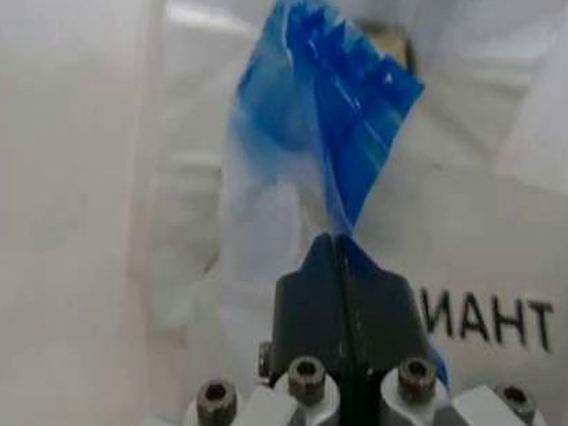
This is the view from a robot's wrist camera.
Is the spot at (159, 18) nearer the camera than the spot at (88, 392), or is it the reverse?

The spot at (159, 18).

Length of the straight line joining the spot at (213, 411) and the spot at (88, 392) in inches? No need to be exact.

About 17 in apart.

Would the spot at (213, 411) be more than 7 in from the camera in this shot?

Nope

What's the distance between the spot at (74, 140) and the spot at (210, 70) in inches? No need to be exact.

Roughly 4 in.

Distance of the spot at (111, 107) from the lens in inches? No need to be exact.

It's roughly 13 in from the lens.

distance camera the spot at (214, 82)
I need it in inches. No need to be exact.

12 in or so.

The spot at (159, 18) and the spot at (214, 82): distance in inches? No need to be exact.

Roughly 2 in in a straight line.

